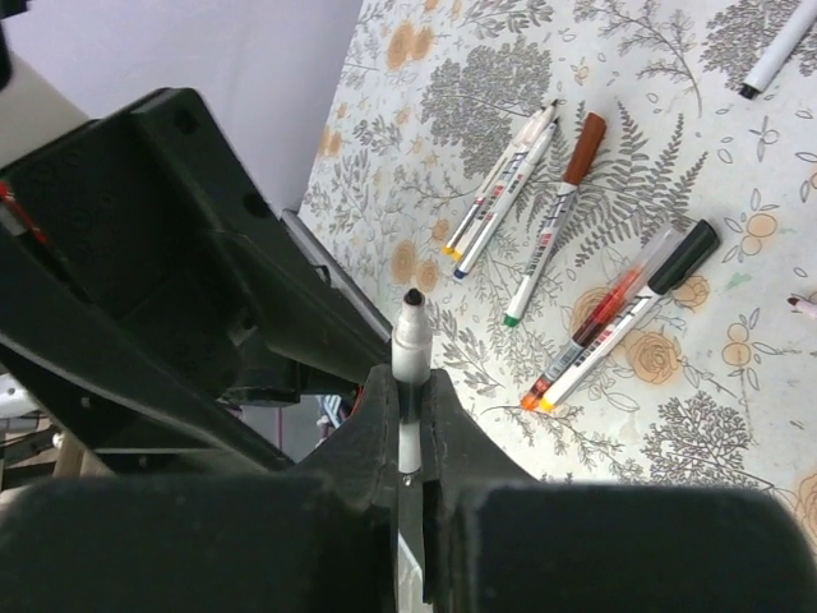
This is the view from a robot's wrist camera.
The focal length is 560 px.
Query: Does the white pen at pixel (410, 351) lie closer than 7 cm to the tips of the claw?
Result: yes
